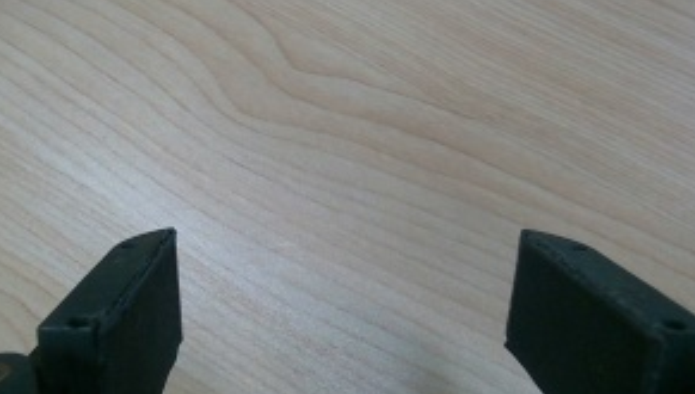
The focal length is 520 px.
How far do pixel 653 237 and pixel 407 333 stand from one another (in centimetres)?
7.8

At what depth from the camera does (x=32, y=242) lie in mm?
136

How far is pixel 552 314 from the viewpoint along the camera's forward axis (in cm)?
8.8

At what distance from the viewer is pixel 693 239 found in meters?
0.157

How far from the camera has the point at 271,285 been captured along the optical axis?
0.137 metres

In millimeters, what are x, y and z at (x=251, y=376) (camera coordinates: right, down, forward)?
(-24, 45, 125)

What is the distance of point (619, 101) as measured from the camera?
0.590ft

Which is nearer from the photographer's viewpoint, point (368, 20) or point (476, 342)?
point (476, 342)

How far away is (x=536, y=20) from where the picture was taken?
19.5cm

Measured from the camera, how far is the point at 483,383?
0.131 m

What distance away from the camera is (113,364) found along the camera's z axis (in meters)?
0.064

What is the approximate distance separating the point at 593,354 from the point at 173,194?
0.113 metres

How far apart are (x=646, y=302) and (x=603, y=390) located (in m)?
0.014

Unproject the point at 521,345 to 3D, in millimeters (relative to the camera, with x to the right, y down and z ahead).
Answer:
(32, 27, 97)

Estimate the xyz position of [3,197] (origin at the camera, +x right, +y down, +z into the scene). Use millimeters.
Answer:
(-100, 0, 142)

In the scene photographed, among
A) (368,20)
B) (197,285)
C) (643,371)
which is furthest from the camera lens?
(368,20)

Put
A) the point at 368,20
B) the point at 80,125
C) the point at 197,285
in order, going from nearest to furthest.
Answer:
the point at 197,285
the point at 80,125
the point at 368,20

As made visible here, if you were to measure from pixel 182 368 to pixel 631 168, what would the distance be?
0.144 metres

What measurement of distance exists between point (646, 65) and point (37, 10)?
212 mm

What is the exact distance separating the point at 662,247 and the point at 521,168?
4.4cm

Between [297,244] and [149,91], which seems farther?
[149,91]

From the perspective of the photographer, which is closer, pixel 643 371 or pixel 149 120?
pixel 643 371

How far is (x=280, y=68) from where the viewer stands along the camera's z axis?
0.571 ft
